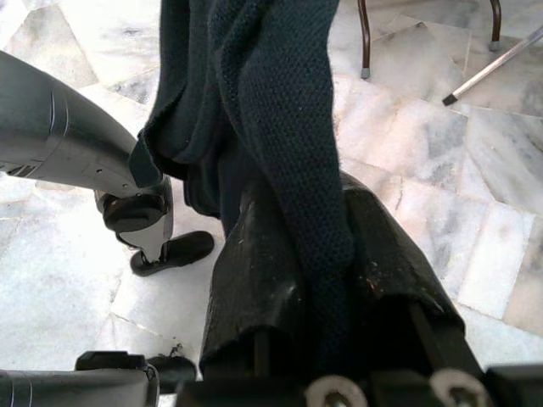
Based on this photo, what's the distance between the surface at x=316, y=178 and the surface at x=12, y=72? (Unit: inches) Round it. approx. 11in
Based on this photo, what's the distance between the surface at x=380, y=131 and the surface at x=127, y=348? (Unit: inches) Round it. approx. 31in
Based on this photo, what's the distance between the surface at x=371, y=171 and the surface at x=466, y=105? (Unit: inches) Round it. approx. 14in
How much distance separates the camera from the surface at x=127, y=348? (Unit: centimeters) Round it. approx. 68cm
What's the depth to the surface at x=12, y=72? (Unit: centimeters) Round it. approx. 25cm
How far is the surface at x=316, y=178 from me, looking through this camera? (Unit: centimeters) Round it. approx. 6cm
